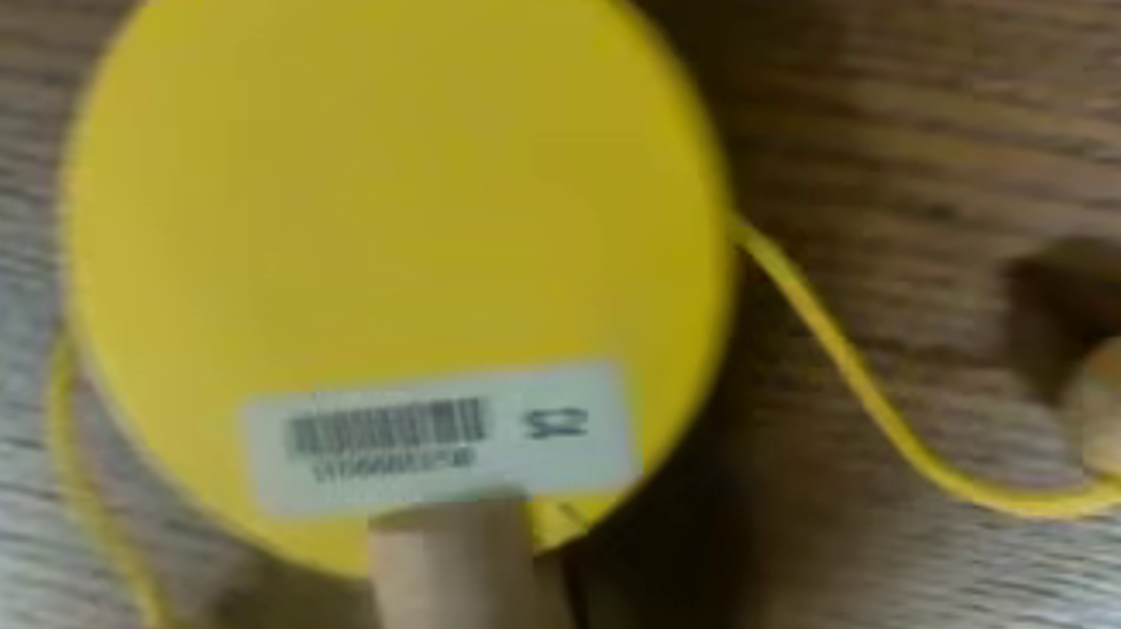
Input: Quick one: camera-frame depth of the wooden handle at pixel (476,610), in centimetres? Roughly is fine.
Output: 8 cm
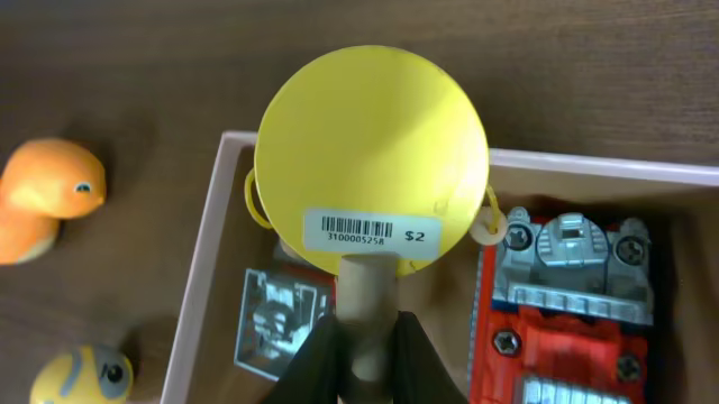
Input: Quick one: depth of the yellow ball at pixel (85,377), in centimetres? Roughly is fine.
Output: 25 cm
